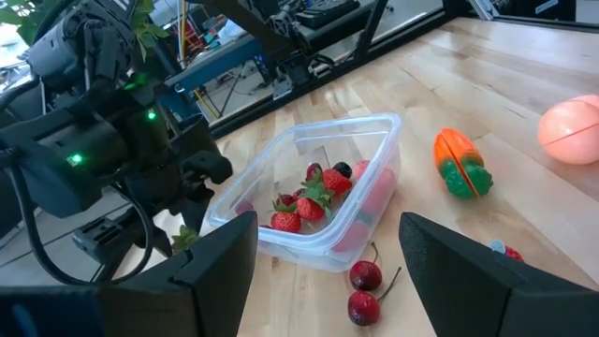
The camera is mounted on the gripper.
Which lies at a smaller distance from the gripper's fingertips, the tupperware or the strawberry near (311, 212)?

strawberry

Would the fingertips stop short of the dark berry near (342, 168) with the gripper advancing 53cm?

no

Would moving the gripper to the right take it away from the dark berry?

no

